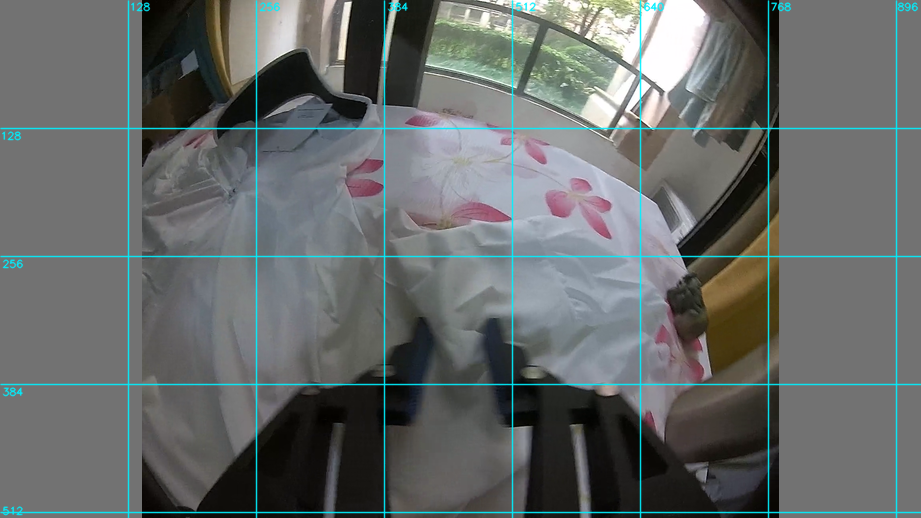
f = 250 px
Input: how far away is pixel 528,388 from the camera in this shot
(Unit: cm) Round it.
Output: About 7 cm from the camera.
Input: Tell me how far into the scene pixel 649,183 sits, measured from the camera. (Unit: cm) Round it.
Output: It's about 137 cm away.
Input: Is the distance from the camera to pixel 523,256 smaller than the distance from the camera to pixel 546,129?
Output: yes
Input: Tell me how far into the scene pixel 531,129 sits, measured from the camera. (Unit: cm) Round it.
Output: It's roughly 140 cm from the lens.
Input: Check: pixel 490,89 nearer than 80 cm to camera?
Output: no
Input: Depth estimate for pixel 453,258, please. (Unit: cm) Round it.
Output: Its depth is about 14 cm.
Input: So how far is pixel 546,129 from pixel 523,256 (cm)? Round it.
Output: Best guess: 161 cm.
